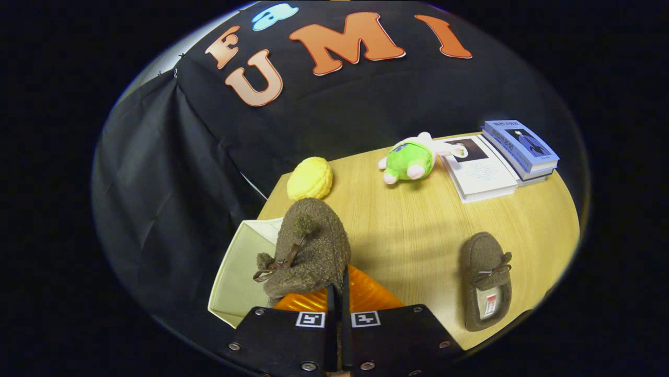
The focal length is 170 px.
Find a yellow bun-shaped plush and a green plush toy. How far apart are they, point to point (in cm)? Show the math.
Yellow bun-shaped plush: at (310, 181), depth ≈ 49.1 cm
Green plush toy: at (407, 164), depth ≈ 36.5 cm
Offset across the image ≈ 24.4 cm
Depth offset = 49.1 - 36.5 = 12.6 cm
Total distance = √(offset across the image² + depth offset²) = √(24.4² + 12.6²) = 27.5 cm
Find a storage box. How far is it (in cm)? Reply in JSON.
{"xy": [238, 295], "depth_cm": 24.0}
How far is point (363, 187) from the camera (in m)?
0.504
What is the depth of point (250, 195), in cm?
92.4
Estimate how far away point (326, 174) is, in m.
0.507
